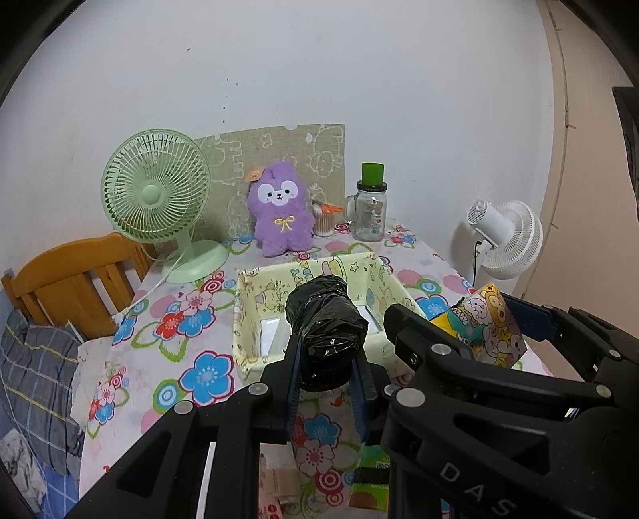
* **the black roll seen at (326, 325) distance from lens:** 10.6cm
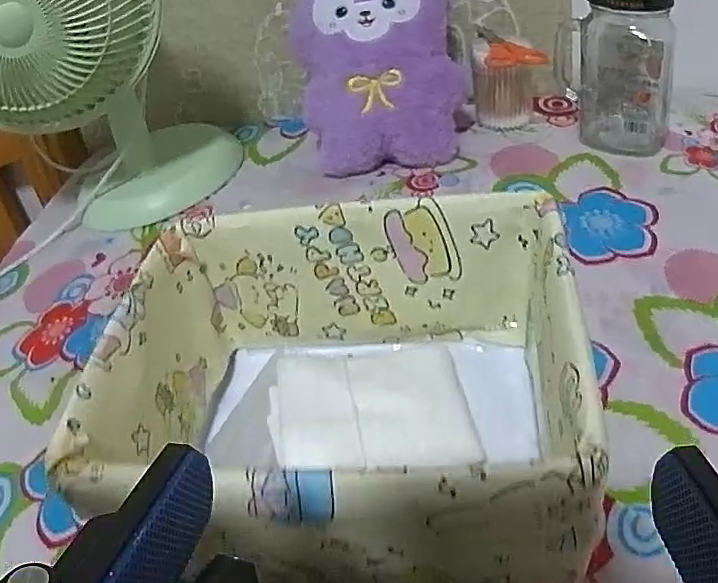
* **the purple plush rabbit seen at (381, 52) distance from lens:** 46.9cm
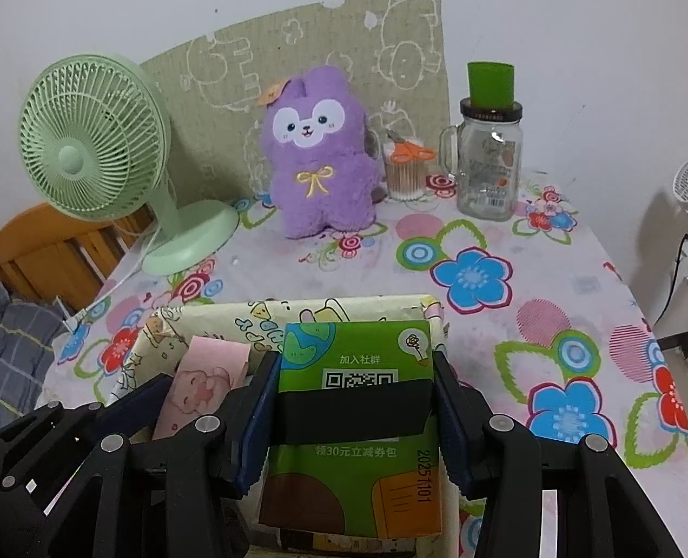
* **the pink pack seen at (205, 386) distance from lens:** 14.8cm
